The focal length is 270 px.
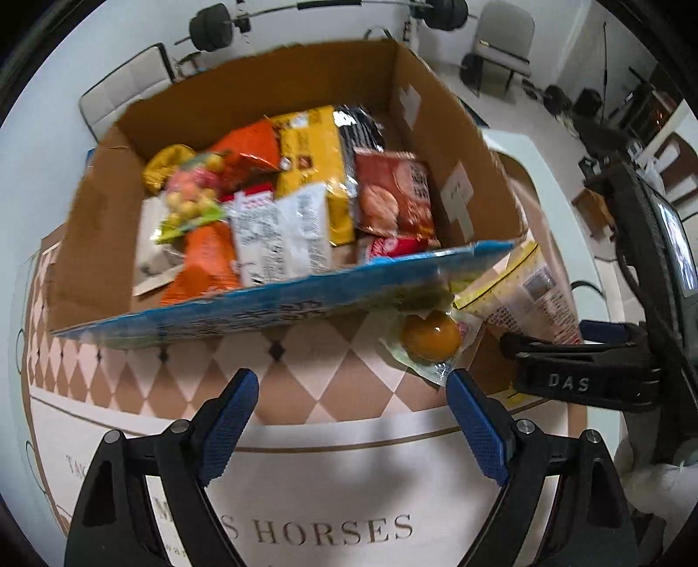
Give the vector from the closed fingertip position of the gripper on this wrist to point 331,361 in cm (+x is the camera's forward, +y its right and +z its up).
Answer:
(7.8, -1.6, -1.7)

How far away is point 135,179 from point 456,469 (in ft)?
1.518

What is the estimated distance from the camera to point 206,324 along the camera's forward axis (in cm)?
15.3

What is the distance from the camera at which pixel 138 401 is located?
0.194 meters

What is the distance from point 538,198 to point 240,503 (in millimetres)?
453

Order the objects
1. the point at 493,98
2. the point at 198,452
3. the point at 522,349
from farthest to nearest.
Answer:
the point at 493,98
the point at 522,349
the point at 198,452

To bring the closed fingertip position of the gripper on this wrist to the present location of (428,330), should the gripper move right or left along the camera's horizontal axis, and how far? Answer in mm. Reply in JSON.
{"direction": "right", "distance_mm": 59}

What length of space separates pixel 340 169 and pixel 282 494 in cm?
28.0

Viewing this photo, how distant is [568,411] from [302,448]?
263 millimetres

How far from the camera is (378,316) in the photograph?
0.218 metres

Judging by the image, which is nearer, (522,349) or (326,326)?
(522,349)

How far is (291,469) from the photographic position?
183 mm

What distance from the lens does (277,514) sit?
16.9 cm

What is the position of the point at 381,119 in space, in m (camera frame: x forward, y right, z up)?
(0.273, 0.036, 0.215)

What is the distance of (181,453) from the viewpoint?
0.058 metres

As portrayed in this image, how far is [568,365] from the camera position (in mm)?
99

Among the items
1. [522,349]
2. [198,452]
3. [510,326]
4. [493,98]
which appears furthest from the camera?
[493,98]

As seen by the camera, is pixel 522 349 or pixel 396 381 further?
pixel 396 381

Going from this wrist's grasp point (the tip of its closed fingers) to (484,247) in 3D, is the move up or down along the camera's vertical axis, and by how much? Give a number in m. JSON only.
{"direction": "up", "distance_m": 0.056}

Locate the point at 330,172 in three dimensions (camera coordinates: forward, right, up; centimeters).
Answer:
(20.4, -1.7, 10.3)

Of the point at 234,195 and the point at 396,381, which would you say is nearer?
the point at 396,381

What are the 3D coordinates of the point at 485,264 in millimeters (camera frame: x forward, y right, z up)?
(136, 75, 18)

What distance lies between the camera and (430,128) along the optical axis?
7.57 inches

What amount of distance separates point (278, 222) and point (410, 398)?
171mm

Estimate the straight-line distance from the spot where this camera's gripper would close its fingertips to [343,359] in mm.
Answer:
80

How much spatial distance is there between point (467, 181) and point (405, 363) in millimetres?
147

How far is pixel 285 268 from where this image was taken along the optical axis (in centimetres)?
18.9
